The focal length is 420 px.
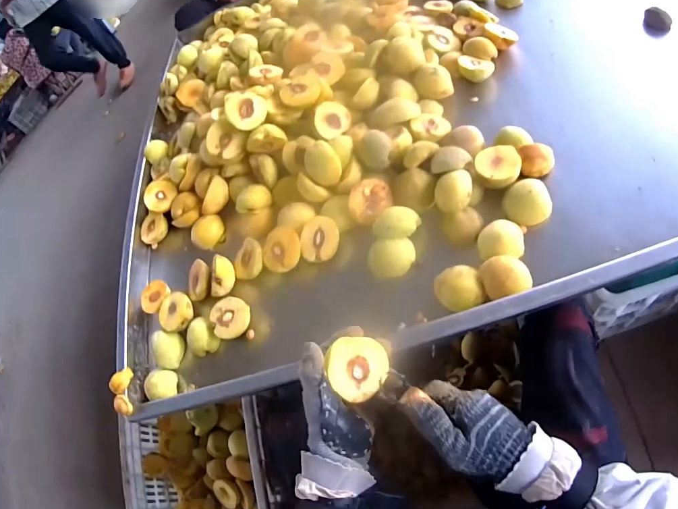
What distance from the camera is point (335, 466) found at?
0.319 m

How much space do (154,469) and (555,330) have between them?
82.7 centimetres

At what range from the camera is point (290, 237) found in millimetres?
573

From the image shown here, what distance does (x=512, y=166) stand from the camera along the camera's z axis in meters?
0.496

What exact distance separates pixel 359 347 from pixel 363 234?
0.777ft

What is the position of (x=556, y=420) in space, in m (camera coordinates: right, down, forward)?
(0.232, 0.176, 0.376)

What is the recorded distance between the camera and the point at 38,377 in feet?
4.112

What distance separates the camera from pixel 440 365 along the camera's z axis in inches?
25.06

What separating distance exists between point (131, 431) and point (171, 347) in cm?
34.5

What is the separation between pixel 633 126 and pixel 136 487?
113.3 cm

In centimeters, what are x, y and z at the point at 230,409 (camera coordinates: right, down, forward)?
(-21.1, 28.7, 73.2)

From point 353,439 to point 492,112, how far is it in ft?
1.739

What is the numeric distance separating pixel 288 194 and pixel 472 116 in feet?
1.049

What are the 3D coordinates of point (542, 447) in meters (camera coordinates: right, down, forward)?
(0.158, 0.151, 0.272)

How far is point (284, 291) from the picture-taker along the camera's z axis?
0.595 m

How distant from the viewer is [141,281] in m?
0.683

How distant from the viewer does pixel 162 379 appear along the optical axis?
56.8cm

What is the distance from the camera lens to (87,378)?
1.244 metres
